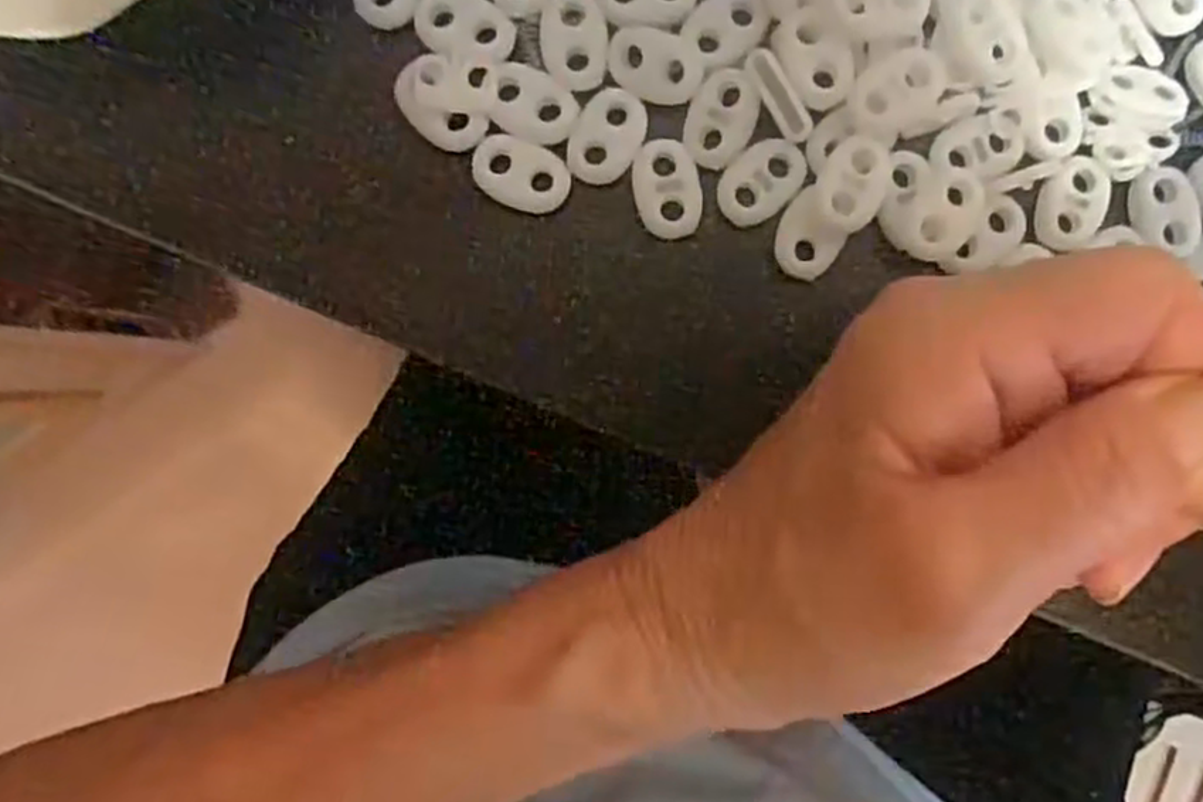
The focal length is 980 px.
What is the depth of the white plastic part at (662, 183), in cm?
22.1
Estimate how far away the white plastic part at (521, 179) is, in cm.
22.0
